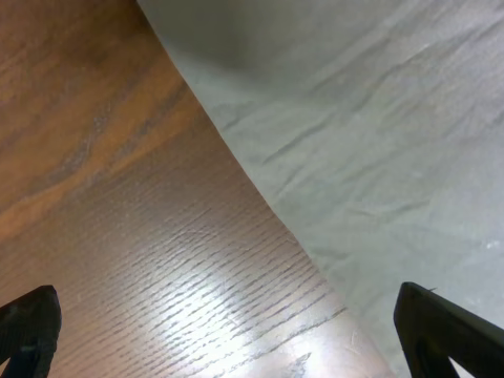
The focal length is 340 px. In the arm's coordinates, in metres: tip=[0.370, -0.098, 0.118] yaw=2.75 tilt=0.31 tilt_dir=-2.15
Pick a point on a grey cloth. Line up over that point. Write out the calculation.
Grey cloth: pixel (382, 101)
Going straight down, the gripper lands at: (214, 218)
Error right in the picture ≈ 0.094 m
Error up in the picture ≈ 0.070 m
Picture right, in the arm's axes = (cos(yaw), sin(yaw)) = (cos(2.75), sin(2.75)) = (-0.924, 0.382)
Picture up, in the arm's axes = (-sin(yaw), cos(yaw)) = (-0.382, -0.924)
Move = error right · picture right + error up · picture up = 0.094 · (-0.924, 0.382) + 0.070 · (-0.382, -0.924) = (-0.114, -0.029) m
Goal = tip + move = (0.370, -0.098) + (-0.114, -0.029) = (0.256, -0.127) m
Distance to move = √((-0.114)² + (-0.029)²) = 0.118 m
Lined up already (within 0.02 m)? 0.118 ≥ 0.02, so no
